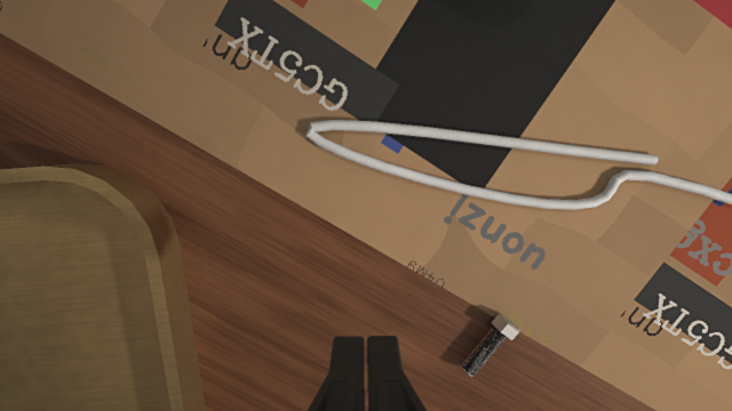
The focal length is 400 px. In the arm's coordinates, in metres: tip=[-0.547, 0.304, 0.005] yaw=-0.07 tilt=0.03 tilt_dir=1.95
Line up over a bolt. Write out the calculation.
Bolt: pixel (491, 344)
Going straight down, the gripper lands at: (366, 278)
Offset right in the image ≈ 0.048 m
Offset up in the image ≈ -0.024 m
Image right, in the arm's axes = (cos(yaw), sin(yaw)) = (cos(-0.07), sin(-0.07)) = (0.998, -0.070)
Image up, in the arm's axes = (-sin(yaw), cos(yaw)) = (0.070, 0.998)
Move = offset right · image right + offset up · image up = 0.048 · (0.998, -0.070) + (-0.024) · (0.070, 0.998) = (0.046, -0.027) m
Target = tip + move = (-0.547, 0.304) + (0.046, -0.027) = (-0.501, 0.277) m
Distance to move = √(0.046² + (-0.027)²) = 0.053 m
Lined up to begin with (within 0.02 m)? 0.053 ≥ 0.02, so no
